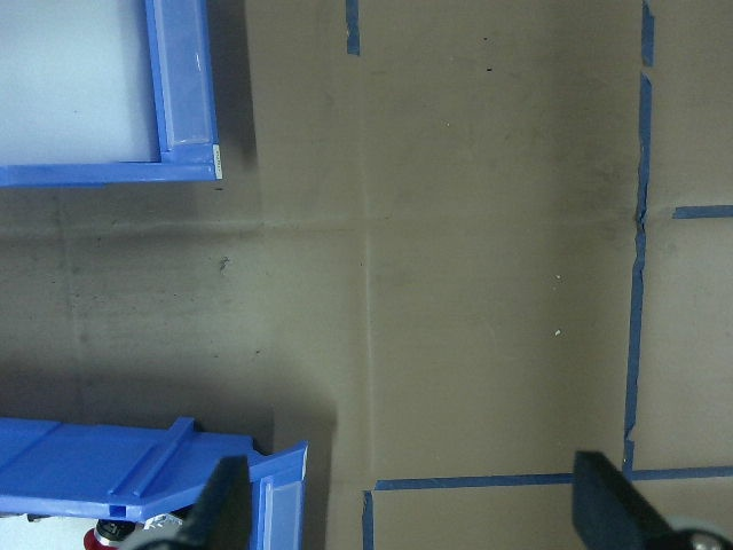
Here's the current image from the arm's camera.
[request] Tell me which of the spot at (x=378, y=163) and the spot at (x=190, y=54) is more distant from the lens.
A: the spot at (x=190, y=54) B: the spot at (x=378, y=163)
[reply] B: the spot at (x=378, y=163)
[request] Tell me which of the spot at (x=213, y=173) and the spot at (x=345, y=238) is more distant from the lens.
A: the spot at (x=213, y=173) B: the spot at (x=345, y=238)
[reply] B: the spot at (x=345, y=238)
[request] Tell me which of the spot at (x=527, y=405) and the spot at (x=55, y=476) is more distant from the lens.
A: the spot at (x=527, y=405) B: the spot at (x=55, y=476)
[reply] A: the spot at (x=527, y=405)
[request] How far into the scene is the spot at (x=669, y=447), counting from the camera?
A: 320 mm B: 480 mm
[reply] B: 480 mm
[request] Estimate the distance that separates the spot at (x=527, y=405) and the spot at (x=378, y=163).
A: 35 mm B: 249 mm C: 67 mm D: 129 mm
[reply] B: 249 mm
[request] The spot at (x=345, y=238) to the spot at (x=190, y=54), how far?
A: 36 mm B: 179 mm C: 61 mm D: 105 mm
[reply] B: 179 mm
[request] Please give distance of the spot at (x=213, y=173) from the spot at (x=669, y=447).
A: 242 mm B: 459 mm
[reply] B: 459 mm
